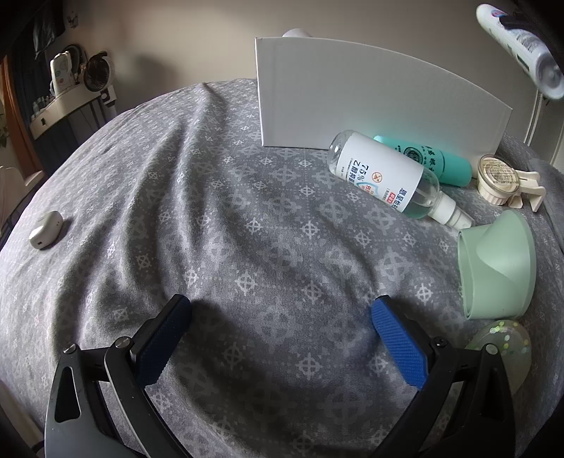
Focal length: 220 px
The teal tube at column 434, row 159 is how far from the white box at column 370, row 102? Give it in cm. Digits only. 8.5
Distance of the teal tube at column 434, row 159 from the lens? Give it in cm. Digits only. 16.5
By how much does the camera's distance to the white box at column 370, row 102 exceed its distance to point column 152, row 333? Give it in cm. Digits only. 7.4
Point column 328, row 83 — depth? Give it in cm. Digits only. 14.1
